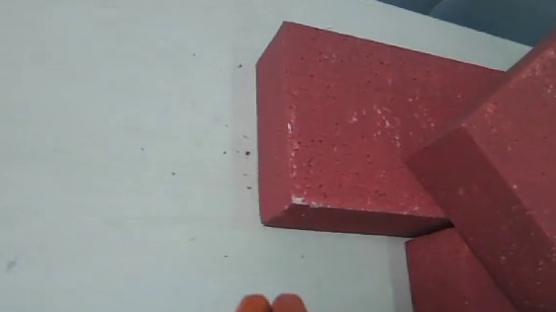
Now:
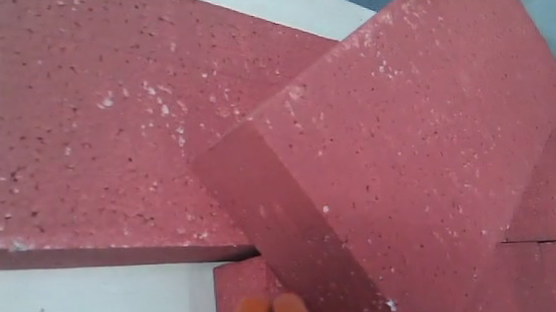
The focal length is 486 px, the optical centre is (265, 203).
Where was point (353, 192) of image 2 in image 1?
[533, 176]
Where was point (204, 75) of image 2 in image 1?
[410, 100]
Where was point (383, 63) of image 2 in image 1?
[550, 87]
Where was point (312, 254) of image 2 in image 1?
[499, 221]
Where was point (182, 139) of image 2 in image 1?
[398, 143]
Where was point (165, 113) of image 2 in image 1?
[387, 125]
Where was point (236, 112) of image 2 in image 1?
[432, 124]
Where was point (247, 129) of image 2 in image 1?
[460, 132]
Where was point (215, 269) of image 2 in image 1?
[406, 242]
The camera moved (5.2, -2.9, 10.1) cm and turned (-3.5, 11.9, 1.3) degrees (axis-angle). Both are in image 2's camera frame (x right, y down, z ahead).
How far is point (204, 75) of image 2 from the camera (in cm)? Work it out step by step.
Match in image 1: (410, 100)
Lens distortion: small
Without the rotation = (410, 100) rotated by (3.5, -11.9, -1.3) degrees = (304, 71)
Parallax in x = 304 − 204 = 100 px
Pixels from centre = 304 − 265 = 39 px
Depth = (focal length × move right − pixels from centre × move ahead) / parallax = (486 × 5.2 − 39 × 10.1) / 100 = (2527.2 − 393.9) / 100 = 2133.3 / 100 = 21.3 cm
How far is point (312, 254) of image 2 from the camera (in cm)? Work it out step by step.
Match in image 1: (499, 221)
Lens distortion: small
Without the rotation = (499, 221) rotated by (3.5, -11.9, -1.3) degrees = (384, 187)
Parallax in x = 384 − 312 = 72 px
Pixels from centre = 384 − 265 = 119 px
Depth = (focal length × move right − pixels from centre × move ahead) / parallax = (486 × 5.2 − 119 × 10.1) / 72 = (2527.2 − 1201.9) / 72 = 1325.3 / 72 = 18.4 cm
